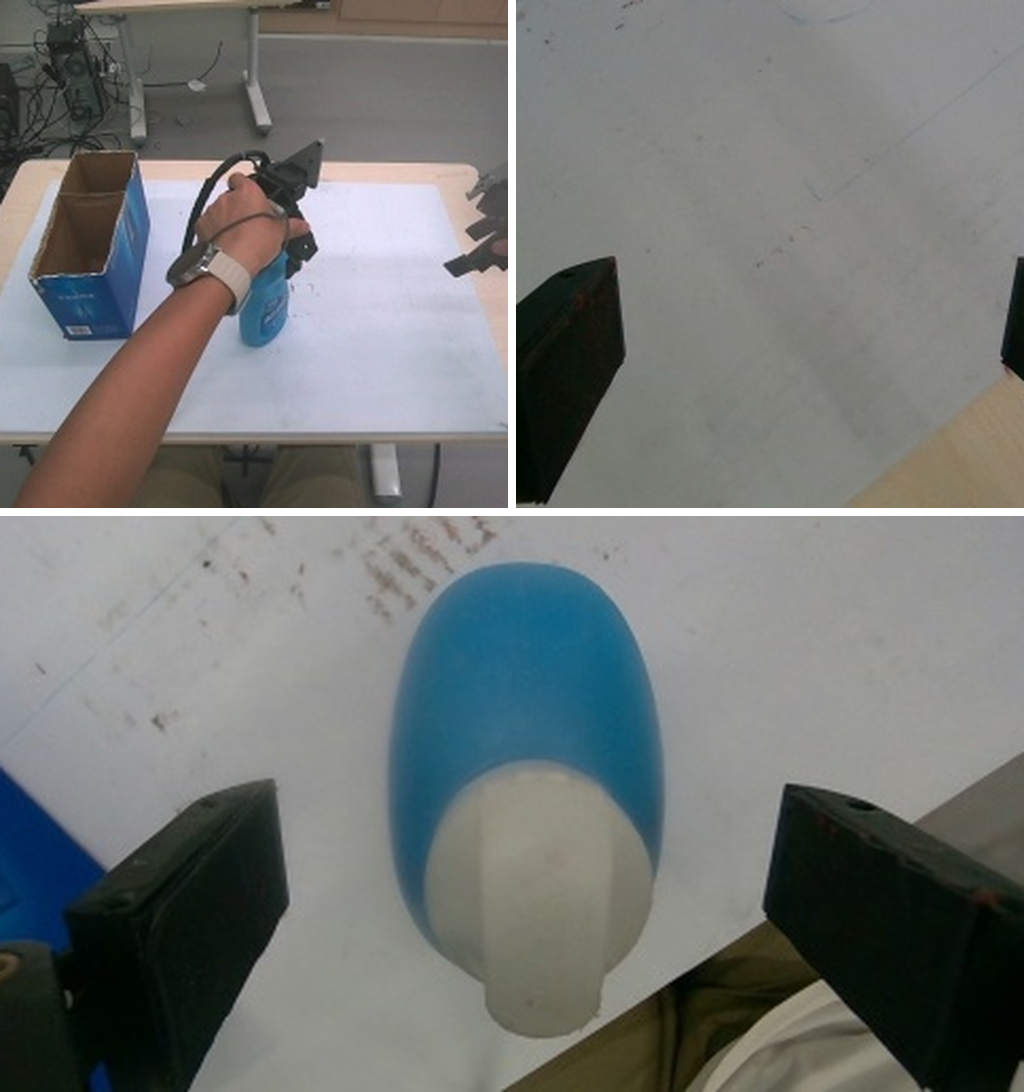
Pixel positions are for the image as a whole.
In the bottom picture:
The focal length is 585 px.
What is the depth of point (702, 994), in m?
0.421
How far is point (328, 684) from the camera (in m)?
0.256
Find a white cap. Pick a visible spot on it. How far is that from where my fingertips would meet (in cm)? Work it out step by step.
Where the fingertips would meet: at (515, 811), depth ≈ 11.4 cm
White cap: at (539, 904), depth ≈ 7.3 cm
Forward = object depth − fingertip depth = 7.3 − 11.4 = -4.1 cm
Right of the fingertips ≈ 0.0 cm
Down from the fingertips ≈ 0.9 cm
Total distance = √(forward² + right² + down²) = √((-4.1)² + 0.0² + 0.9²) = 4.2 cm
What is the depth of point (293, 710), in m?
0.260
